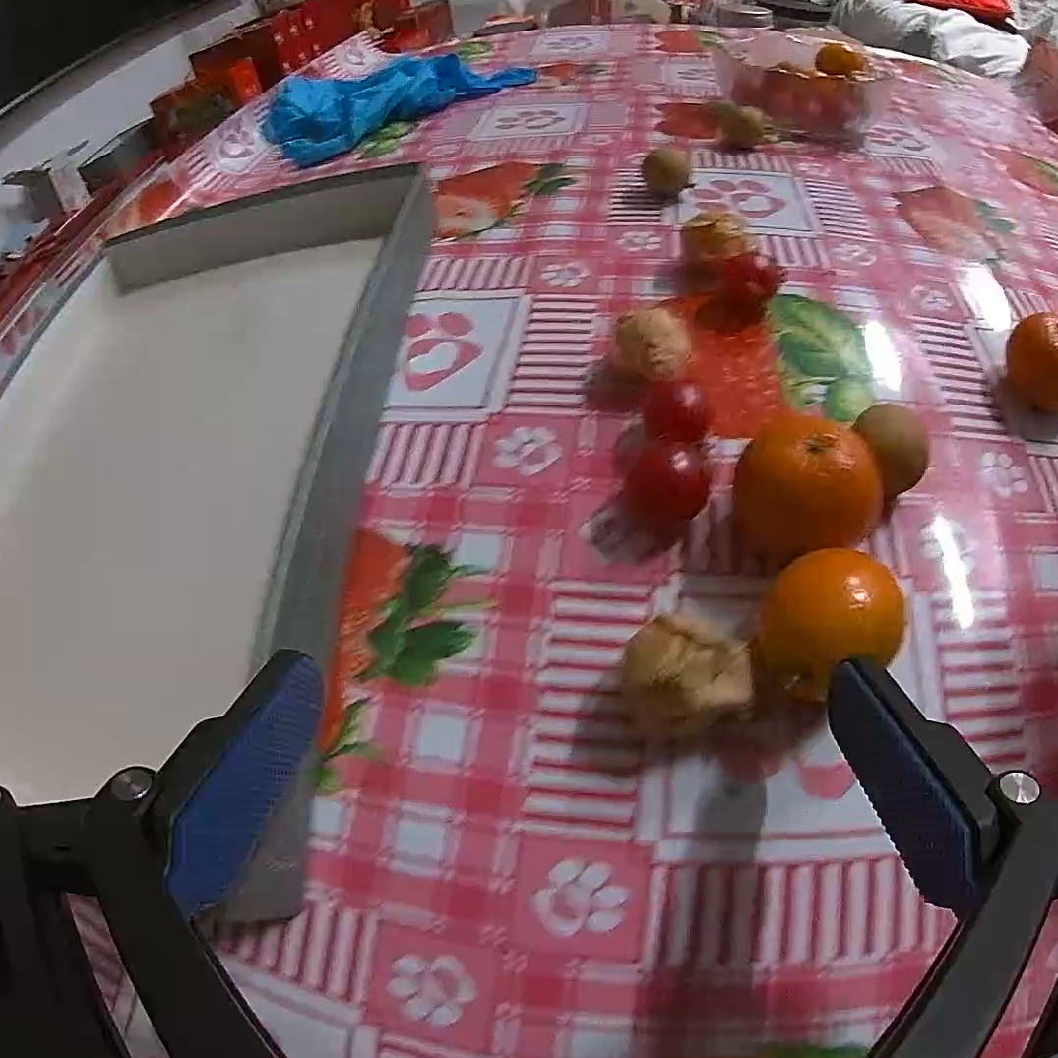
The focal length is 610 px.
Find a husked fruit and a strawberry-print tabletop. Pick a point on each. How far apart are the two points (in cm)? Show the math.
Husked fruit: at (685, 673), depth: about 11.9 cm
Strawberry-print tabletop: at (796, 932), depth: about 9.9 cm
Difference in the image plane: about 6.4 cm
Depth difference = 11.9 - 9.9 = 2.0 cm
Distance = sqrt(difference in the image plane^2 + depth difference^2) = sqrt(6.4^2 + 2.0^2) = 6.7 cm
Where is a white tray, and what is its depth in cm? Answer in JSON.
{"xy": [368, 359], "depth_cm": 18.2}
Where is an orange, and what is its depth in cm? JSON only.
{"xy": [832, 619], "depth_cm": 11.5}
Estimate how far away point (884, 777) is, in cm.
8.3
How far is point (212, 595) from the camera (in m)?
0.159
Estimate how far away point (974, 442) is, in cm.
17.3
